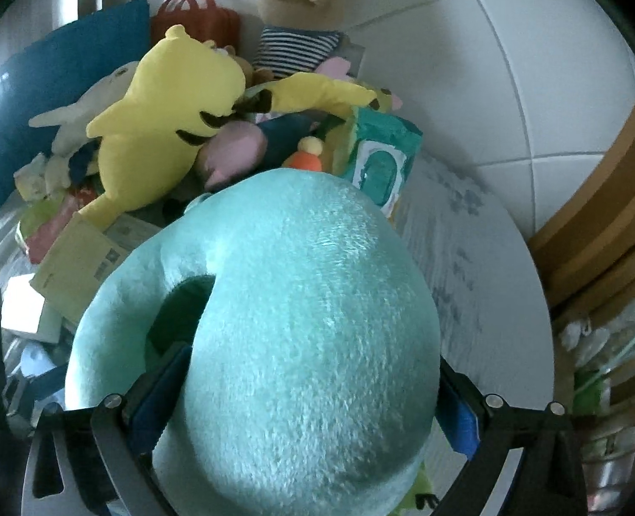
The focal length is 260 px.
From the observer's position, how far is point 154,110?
183mm

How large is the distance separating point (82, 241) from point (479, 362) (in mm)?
507

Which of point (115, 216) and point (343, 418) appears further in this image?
point (115, 216)

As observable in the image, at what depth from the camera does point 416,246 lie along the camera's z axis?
362mm

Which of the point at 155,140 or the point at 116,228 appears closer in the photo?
the point at 155,140

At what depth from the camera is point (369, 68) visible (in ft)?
1.528

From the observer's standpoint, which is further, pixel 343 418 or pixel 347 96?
pixel 347 96

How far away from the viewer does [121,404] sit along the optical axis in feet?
0.184

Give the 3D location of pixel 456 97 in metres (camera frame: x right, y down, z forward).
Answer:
(0.309, -0.354, 0.438)

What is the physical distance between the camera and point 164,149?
8.87 inches

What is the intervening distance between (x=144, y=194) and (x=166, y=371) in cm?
24.8

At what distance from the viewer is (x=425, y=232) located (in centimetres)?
38.4

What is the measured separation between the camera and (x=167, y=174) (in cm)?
25.3

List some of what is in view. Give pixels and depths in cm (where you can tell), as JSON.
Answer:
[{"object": "red basket", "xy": [195, 16]}, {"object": "white tiled floor", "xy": [543, 85]}, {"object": "striped plush", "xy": [297, 42], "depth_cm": 35.4}]

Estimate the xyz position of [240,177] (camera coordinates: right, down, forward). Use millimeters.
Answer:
(-98, -104, 318)

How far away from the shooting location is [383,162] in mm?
288

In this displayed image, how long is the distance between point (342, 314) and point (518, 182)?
69.7cm

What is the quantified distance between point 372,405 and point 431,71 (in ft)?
2.011
